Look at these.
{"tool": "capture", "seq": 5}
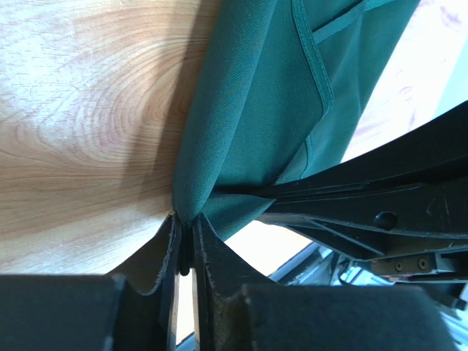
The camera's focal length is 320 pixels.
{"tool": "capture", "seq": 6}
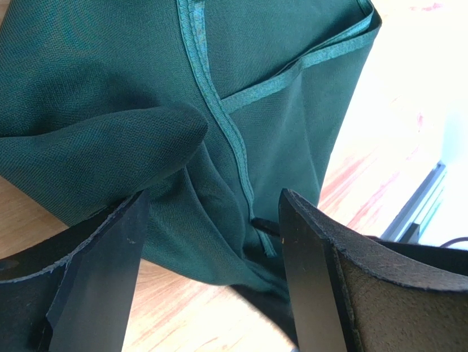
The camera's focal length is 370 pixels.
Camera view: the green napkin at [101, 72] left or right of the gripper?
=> Easy: left.
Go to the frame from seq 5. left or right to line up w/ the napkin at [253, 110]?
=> The answer is right.
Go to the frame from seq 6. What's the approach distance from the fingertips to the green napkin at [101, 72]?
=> 29 mm.
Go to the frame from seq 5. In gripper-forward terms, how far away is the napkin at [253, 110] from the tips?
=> Roughly 58 mm ahead of the tips.
